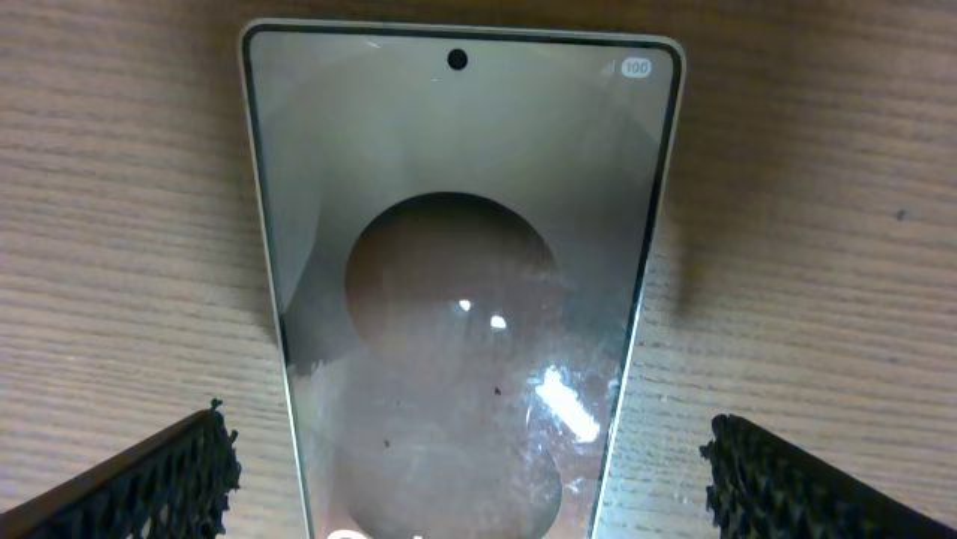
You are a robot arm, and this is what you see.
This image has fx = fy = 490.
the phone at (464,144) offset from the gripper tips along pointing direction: 2.3 centimeters
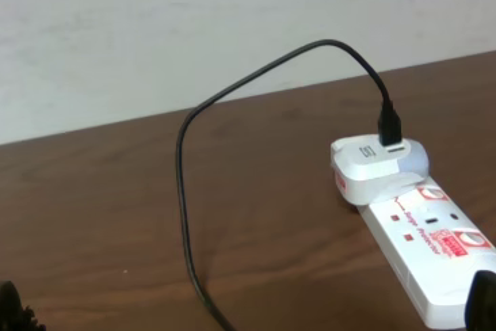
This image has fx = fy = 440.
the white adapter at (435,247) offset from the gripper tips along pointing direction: 17.3 centimeters
